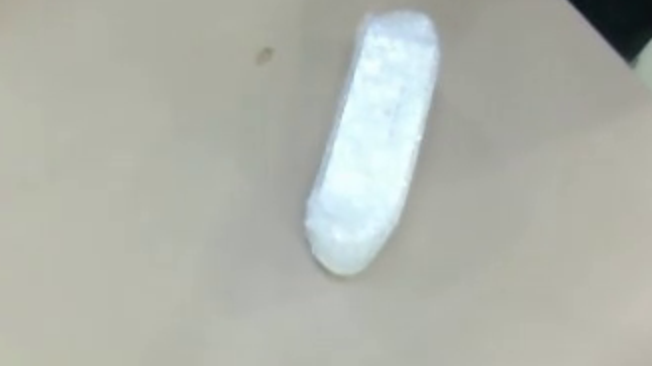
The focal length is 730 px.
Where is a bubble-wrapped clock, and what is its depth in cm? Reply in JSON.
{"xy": [373, 141], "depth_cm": 43.6}
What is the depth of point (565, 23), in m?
0.54
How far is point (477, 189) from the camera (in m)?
0.50
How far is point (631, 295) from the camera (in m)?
0.47
